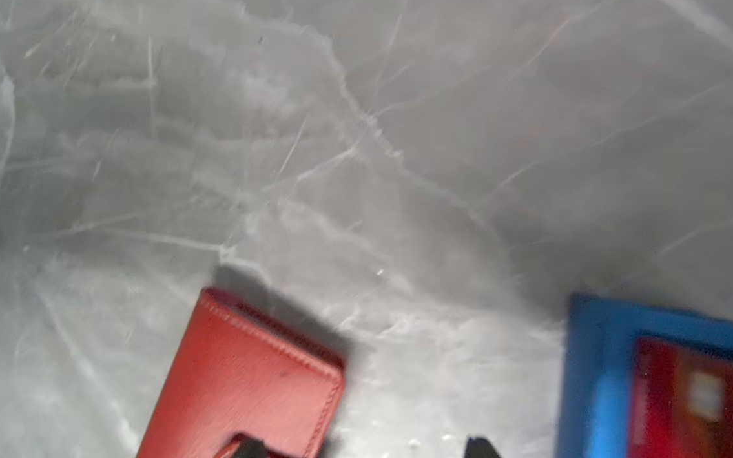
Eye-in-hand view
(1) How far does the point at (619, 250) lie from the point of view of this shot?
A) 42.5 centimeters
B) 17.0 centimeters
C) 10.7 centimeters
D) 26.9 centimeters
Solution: B
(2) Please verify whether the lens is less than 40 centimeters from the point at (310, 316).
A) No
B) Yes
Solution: B
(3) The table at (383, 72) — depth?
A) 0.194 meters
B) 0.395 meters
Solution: A
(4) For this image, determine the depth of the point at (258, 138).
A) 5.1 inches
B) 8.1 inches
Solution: B
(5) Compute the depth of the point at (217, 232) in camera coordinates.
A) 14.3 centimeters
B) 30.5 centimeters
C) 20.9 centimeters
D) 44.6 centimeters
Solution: C
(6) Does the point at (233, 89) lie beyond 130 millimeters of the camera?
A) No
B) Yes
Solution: B
